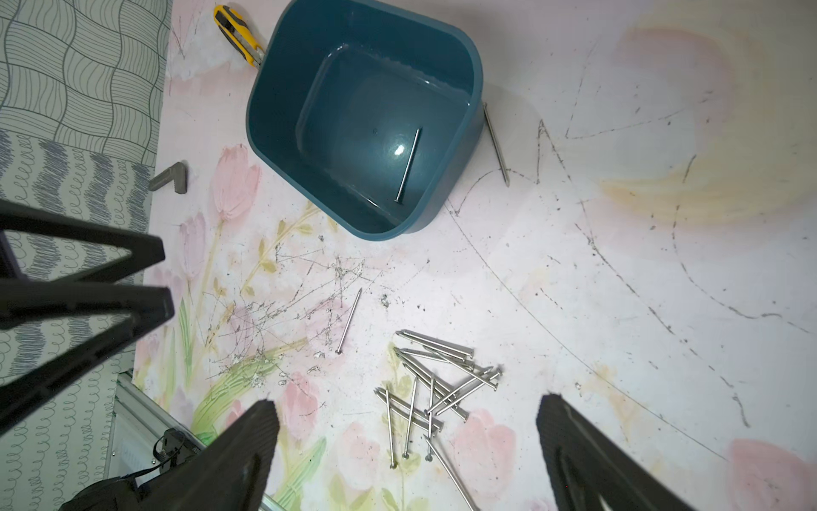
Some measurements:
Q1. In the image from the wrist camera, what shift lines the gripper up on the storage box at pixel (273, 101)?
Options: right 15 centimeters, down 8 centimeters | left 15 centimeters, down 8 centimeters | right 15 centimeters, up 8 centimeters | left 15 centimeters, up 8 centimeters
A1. left 15 centimeters, up 8 centimeters

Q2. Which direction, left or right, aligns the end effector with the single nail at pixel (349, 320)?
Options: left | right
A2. left

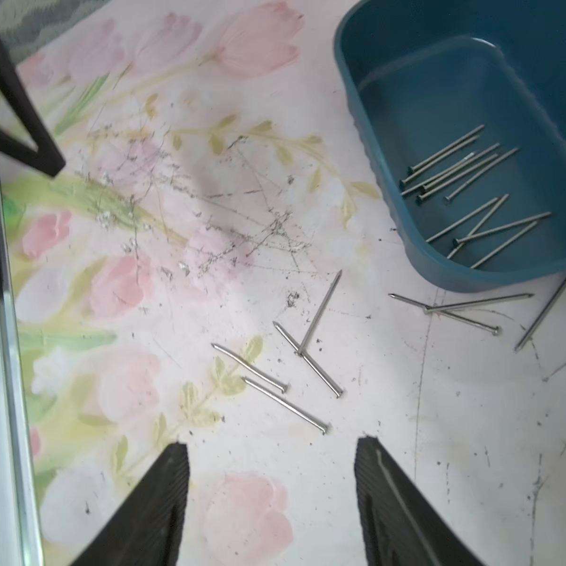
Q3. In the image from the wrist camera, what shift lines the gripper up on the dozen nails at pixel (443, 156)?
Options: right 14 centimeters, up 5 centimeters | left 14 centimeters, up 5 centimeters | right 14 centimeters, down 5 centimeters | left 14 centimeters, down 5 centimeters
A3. right 14 centimeters, up 5 centimeters

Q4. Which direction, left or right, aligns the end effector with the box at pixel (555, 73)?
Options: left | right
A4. right

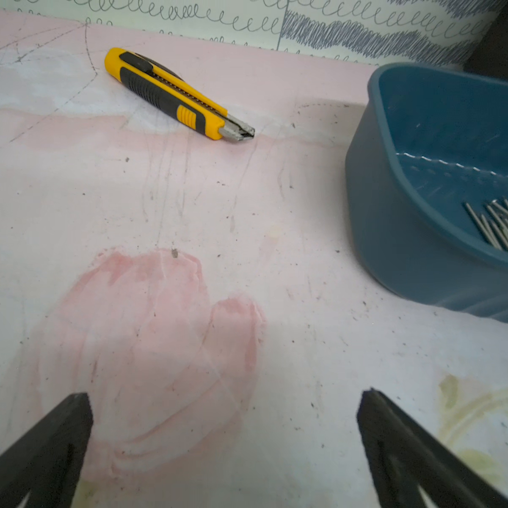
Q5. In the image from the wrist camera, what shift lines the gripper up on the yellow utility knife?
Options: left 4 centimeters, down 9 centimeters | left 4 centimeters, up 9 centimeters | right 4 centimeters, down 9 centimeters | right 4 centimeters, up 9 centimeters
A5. left 4 centimeters, up 9 centimeters

